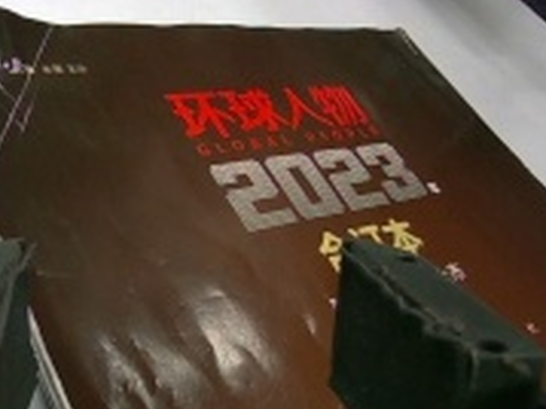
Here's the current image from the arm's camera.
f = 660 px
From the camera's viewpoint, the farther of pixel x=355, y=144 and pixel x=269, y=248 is pixel x=355, y=144.
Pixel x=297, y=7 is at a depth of 28.5 cm.
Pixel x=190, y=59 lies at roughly 21.0 cm from the camera.
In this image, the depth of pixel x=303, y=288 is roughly 16.9 cm.
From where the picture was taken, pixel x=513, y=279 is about 22.1 cm away.
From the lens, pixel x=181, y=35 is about 21.7 cm away.
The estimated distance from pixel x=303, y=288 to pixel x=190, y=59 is 8.4 cm.
